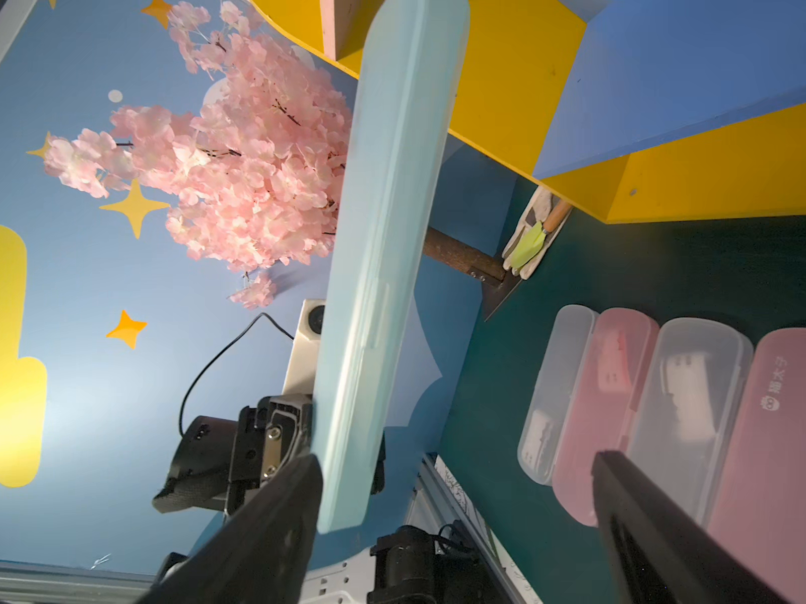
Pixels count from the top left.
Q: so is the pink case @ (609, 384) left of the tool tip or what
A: No
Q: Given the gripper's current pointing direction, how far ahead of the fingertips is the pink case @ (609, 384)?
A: Approximately 226 mm
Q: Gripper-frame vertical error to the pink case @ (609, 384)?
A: 172 mm down
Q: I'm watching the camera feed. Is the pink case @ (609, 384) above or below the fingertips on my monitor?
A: Above
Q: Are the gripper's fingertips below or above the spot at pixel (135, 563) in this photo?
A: Above
